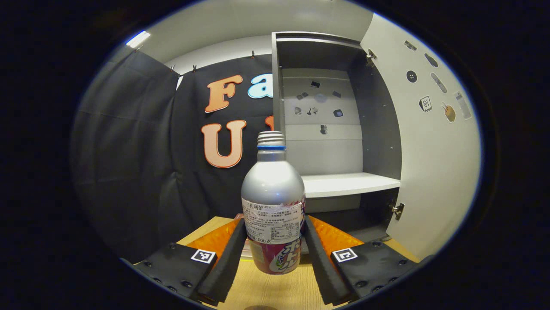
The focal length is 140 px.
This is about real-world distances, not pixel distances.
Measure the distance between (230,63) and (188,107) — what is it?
52.0 cm

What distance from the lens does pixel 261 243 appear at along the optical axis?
103 millimetres

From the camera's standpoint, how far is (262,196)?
0.328ft

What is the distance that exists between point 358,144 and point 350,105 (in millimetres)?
214

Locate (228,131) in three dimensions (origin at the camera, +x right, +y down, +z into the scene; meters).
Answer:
(-0.265, -0.163, 0.755)

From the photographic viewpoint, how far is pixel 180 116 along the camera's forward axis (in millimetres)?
772

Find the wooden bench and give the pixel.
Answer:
(279, 290)

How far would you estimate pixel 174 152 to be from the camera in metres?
0.749

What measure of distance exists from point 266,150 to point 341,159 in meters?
0.528

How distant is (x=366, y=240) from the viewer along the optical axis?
0.260 meters

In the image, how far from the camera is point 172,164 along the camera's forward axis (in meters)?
0.747

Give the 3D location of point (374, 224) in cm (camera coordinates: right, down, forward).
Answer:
(35.8, 27.6, 33.5)

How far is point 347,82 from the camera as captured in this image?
550 mm

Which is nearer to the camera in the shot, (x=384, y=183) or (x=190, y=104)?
(x=384, y=183)

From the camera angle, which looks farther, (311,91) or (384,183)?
(311,91)

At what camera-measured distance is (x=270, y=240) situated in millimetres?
100

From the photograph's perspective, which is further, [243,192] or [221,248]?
[243,192]

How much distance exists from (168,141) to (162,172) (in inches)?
9.33
